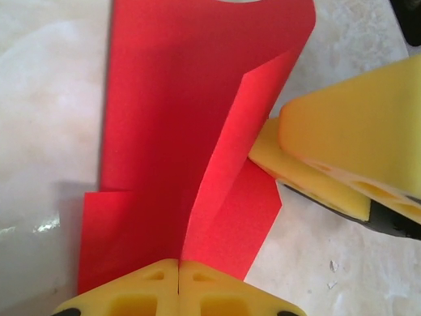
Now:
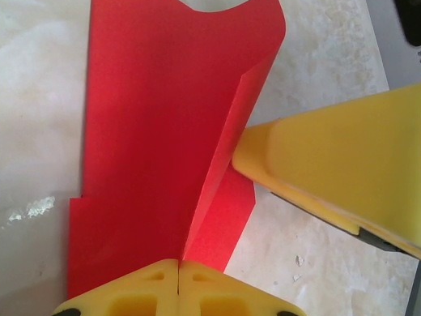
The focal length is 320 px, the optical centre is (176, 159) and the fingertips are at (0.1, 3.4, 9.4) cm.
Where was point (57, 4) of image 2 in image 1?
[64, 3]
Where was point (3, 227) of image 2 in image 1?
[14, 241]
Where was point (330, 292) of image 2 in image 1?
[369, 300]
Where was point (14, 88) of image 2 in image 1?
[22, 92]
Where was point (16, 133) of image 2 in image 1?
[25, 139]
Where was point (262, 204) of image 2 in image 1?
[290, 206]
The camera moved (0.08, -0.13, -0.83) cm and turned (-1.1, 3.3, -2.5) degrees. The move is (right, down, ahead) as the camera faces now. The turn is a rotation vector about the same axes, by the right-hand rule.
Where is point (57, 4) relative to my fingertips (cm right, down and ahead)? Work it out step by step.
In image 1: (64, 3)
Lens distortion: small
Without the rotation = (64, 3) rotated by (1.1, -3.3, 2.5) degrees = (49, -14)
Disparity in y = -14 - 4 = -18 px
Pixels from centre = -14 - 159 = -173 px
Depth = (focal length * move down - pixels from centre * move ahead) / disparity = (320 * (-0.13) - (-173) * (-0.83)) / (-18) = (-41.6 - 143.59) / (-18) = -185.19 / (-18) = 10.3 cm
Right of the camera = (x - centre x) * depth / focal length = (57 - 176) * 10.3 / 320 = -3.8 cm
Down from the camera = (y - centre y) * depth / focal length = (4 - 159) * 10.3 / 320 = -5.0 cm
Offset = (right, down, depth) - fingertips = (-3.8, -5.0, 10.3) - (0.1, 3.4, 9.4) = (-3.9, -8.4, 0.9) cm
Between the fingers? no
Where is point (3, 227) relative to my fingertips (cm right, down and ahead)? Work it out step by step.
In image 1: (14, 241)
Lens distortion: small
Without the rotation = (14, 241) rotated by (1.1, -3.3, 2.5) degrees = (-12, 229)
Disparity in x = -12 - 3 = -15 px
Pixels from centre = -12 - 176 = -188 px
Depth = (focal length * move right - pixels from centre * move ahead) / disparity = (320 * 0.08 - (-188) * (-0.83)) / (-15) = (25.6 - 156.04) / (-15) = -130.44 / (-15) = 8.7 cm
Right of the camera = (x - centre x) * depth / focal length = (3 - 176) * 8.7 / 320 = -4.7 cm
Down from the camera = (y - centre y) * depth / focal length = (227 - 159) * 8.7 / 320 = 1.8 cm
Offset = (right, down, depth) - fingertips = (-4.7, 1.8, 8.7) - (0.1, 3.4, 9.4) = (-4.8, -1.6, -0.7) cm
Between the fingers? maybe
